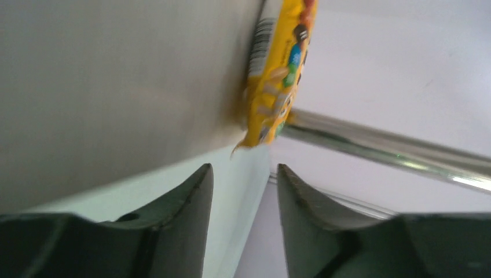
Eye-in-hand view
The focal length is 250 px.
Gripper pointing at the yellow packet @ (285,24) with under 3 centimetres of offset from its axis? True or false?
False
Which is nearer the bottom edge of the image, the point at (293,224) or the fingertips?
The point at (293,224) is closer to the bottom edge than the fingertips.
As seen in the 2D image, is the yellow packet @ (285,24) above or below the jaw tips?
The yellow packet @ (285,24) appears above the jaw tips in the 2D image.
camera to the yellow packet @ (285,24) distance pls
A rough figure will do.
Judging by eye, the yellow packet @ (285,24) is 18 centimetres from the camera.
